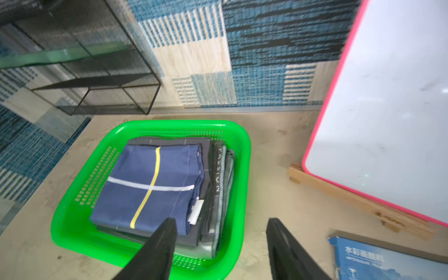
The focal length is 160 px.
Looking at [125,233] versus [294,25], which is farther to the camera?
[294,25]

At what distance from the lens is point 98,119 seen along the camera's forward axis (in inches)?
25.16

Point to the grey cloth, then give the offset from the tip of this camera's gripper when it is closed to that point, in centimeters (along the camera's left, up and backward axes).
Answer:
(207, 174), offset (2.7, -1.7, -22.2)

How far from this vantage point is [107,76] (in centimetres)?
50.8

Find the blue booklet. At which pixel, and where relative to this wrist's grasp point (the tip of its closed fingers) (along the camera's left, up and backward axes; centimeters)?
[388,262], offset (-24.7, -12.0, -13.7)

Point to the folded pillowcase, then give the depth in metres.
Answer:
(145,184), 0.333 metres

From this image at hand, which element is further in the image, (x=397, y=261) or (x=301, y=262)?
(x=397, y=261)

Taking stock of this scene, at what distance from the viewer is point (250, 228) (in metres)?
0.312

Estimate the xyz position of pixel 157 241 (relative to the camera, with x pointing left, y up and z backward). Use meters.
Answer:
(0.030, -0.045, -0.073)

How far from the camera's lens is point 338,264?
246 millimetres

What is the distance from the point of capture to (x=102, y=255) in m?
0.248

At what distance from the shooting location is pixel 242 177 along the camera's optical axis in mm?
272

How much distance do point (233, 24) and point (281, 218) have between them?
1.317 ft

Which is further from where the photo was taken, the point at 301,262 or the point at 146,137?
the point at 146,137

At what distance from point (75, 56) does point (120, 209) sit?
289 millimetres

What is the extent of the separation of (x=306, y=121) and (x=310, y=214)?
0.726 feet

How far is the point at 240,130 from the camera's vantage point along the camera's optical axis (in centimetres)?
32.8

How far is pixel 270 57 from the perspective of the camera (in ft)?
1.304

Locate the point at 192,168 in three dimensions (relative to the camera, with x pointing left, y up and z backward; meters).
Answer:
(0.060, -0.058, -0.327)

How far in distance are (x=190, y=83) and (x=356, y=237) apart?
1.696 ft
